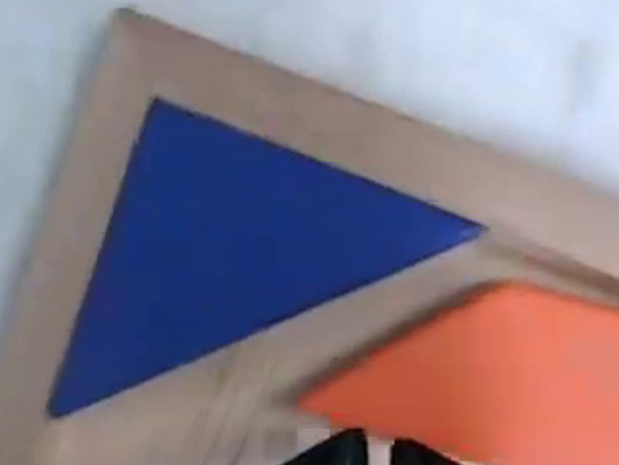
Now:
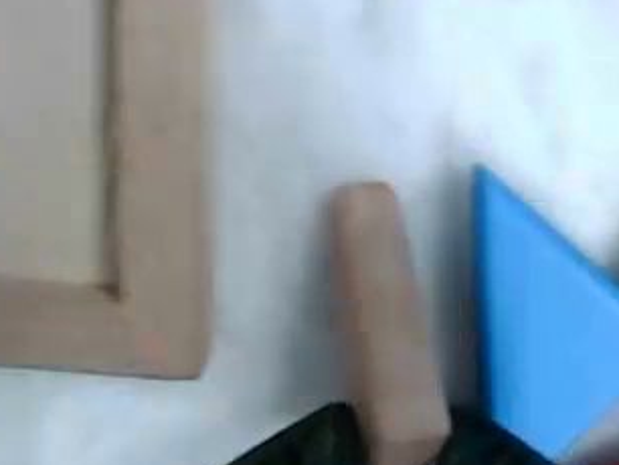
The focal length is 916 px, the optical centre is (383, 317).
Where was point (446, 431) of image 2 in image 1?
moved
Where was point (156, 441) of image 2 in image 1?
out of view
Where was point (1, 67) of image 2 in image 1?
out of view
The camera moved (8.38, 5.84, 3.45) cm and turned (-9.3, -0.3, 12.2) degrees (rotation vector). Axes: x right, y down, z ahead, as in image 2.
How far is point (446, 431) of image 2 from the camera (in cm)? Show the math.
In image 1: it moved, so can't triangulate
Depth by eye ≈ 11.5 cm
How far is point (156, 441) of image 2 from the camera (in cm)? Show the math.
In image 1: out of view, so can't triangulate
Depth by eye ≈ 13.6 cm
